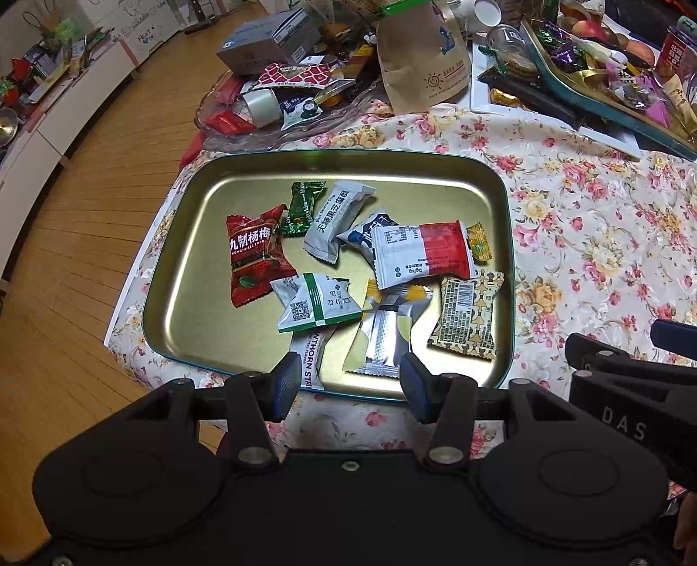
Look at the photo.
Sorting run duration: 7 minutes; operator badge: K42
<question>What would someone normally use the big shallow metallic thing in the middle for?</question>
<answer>A tray like that is normally used for holding or carrying small items.</answer>
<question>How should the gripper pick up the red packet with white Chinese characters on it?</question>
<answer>Grip it gently across its middle so the wrapper doesn't burst or tear.</answer>
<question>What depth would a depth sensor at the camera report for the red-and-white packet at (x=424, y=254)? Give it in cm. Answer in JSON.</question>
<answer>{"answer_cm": 23.2}</answer>
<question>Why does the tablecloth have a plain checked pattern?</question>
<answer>It isn't checked; it has flowers on it.</answer>
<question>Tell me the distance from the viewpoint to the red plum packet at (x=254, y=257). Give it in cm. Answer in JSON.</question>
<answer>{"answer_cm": 25.4}</answer>
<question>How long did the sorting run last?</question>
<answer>7 minutes</answer>
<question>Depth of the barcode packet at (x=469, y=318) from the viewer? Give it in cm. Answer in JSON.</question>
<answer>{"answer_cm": 22.0}</answer>
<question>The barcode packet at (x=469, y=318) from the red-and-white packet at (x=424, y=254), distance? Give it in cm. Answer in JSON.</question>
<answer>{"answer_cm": 5.6}</answer>
